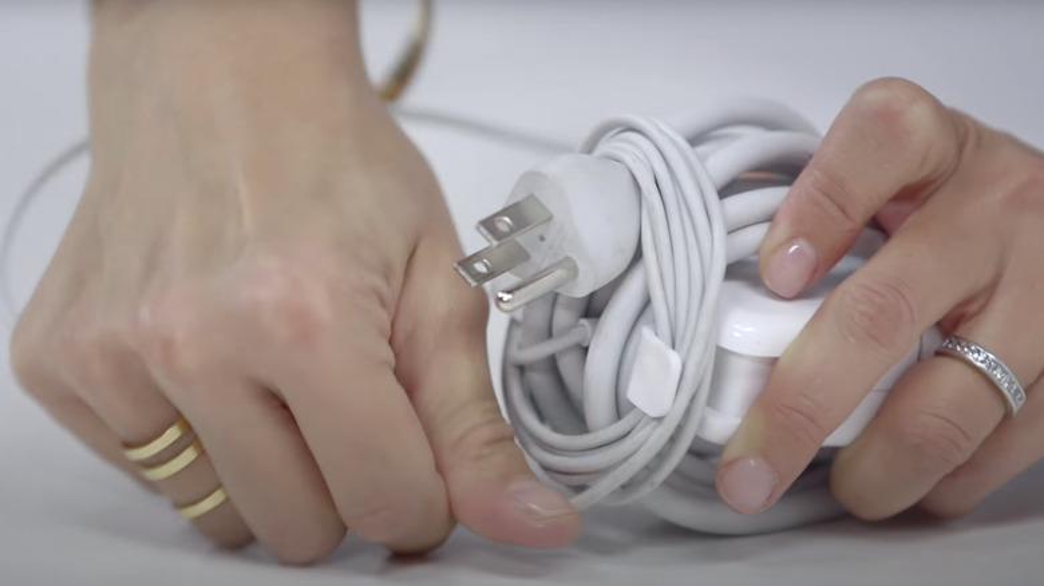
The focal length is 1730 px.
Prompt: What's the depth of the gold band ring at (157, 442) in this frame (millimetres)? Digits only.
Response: 342

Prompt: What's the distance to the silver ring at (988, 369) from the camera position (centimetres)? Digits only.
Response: 34.1

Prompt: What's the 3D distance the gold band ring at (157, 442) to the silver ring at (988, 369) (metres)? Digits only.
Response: 0.164

